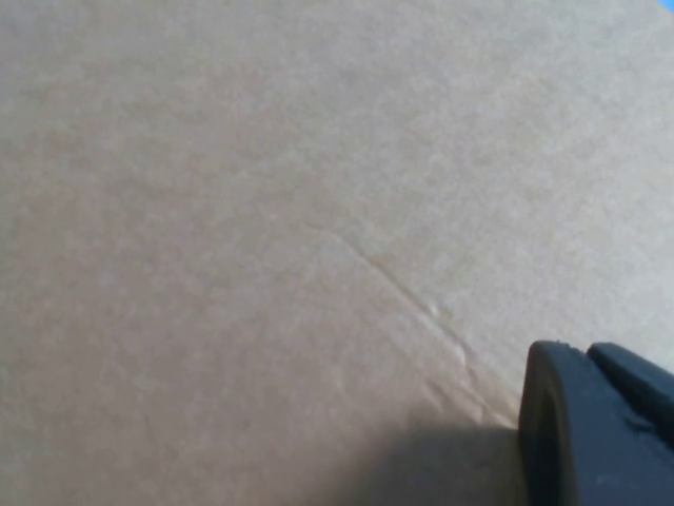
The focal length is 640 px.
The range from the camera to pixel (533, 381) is 11.5 centimeters.
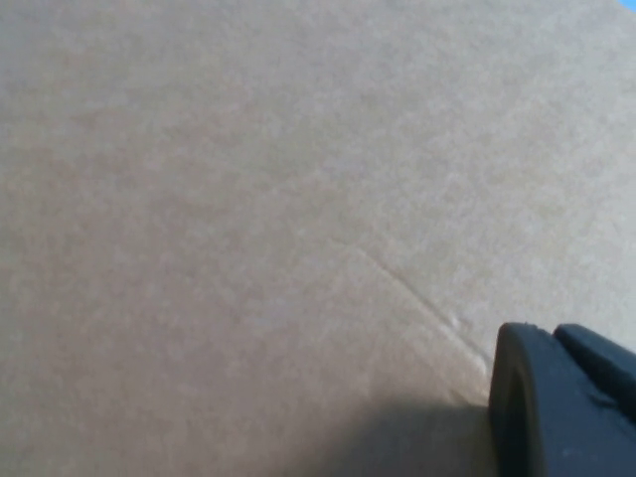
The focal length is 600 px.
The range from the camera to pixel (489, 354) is 13.7 centimeters.
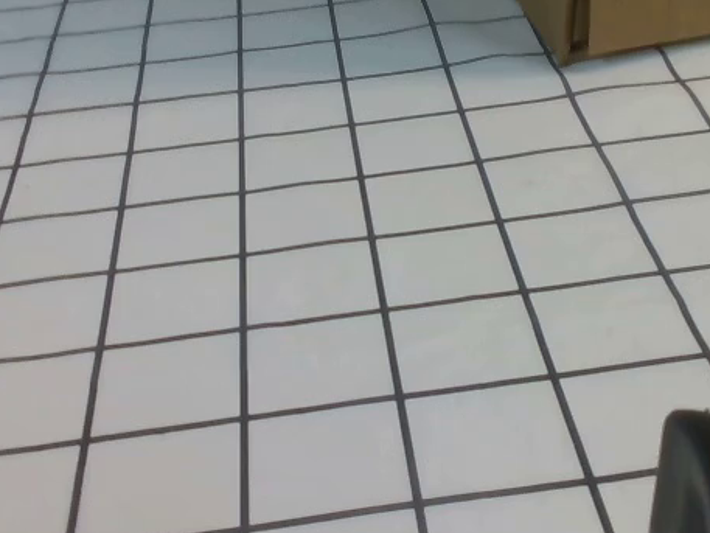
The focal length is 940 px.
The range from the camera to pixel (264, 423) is 28.6 centimeters.
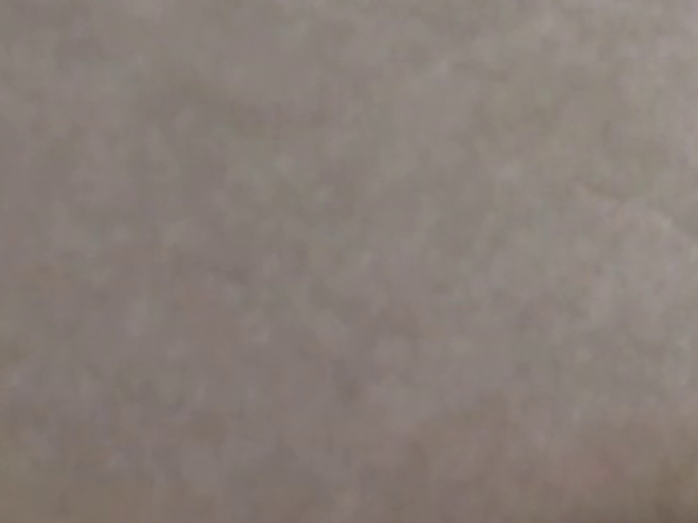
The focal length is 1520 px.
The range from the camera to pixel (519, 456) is 13.4 centimeters.
